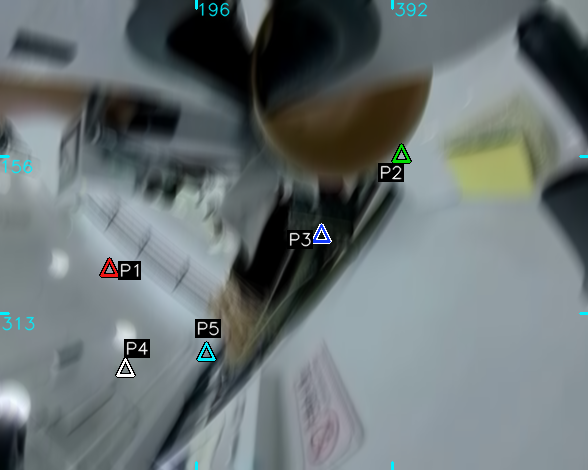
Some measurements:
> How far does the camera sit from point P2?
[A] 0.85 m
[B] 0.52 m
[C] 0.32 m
C
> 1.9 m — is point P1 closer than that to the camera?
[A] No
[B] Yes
A
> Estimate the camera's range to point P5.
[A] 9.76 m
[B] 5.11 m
B
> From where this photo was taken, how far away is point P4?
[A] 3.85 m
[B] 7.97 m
A
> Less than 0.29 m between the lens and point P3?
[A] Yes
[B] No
B
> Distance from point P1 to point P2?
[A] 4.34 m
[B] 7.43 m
B
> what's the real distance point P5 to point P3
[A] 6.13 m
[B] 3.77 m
A
